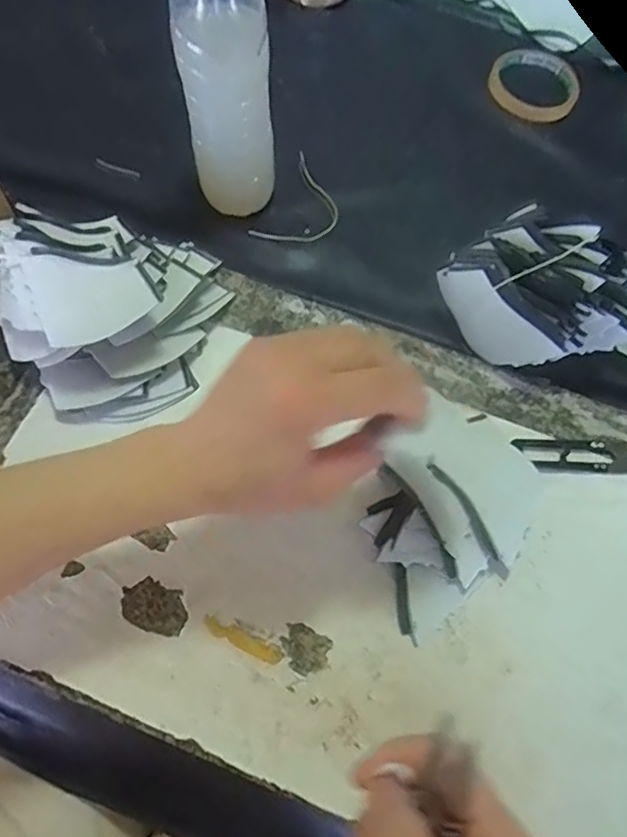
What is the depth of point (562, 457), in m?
0.404
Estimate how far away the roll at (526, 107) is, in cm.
58.5
